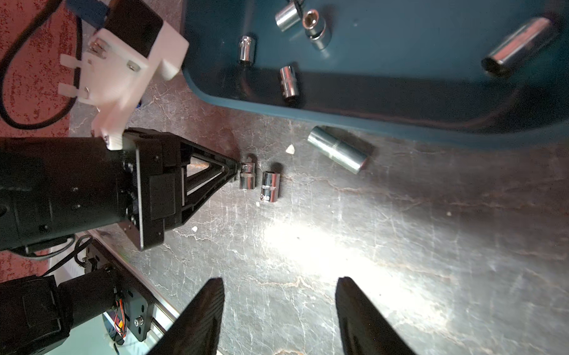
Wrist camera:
Question: Which is the more faraway one, point (239, 32) or point (520, 113)?
Answer: Point (239, 32) lies farther out.

Question: Who's closer to the camera, point (207, 191) or point (225, 243)?
Answer: Point (207, 191) is closest.

Question: Next: depth of point (74, 118) minus depth of point (297, 158).
Answer: 0.211 m, approximately.

Question: How far does point (251, 73) lie from the point of view of this shot?
Answer: Its depth is about 0.209 m.

Question: Compute the norm of the vector from point (207, 191) to point (225, 243).
Answer: Somewhere around 0.083 m.

Question: What's the straight distance from point (239, 32) over to point (251, 73)?
Answer: 0.039 m or so.

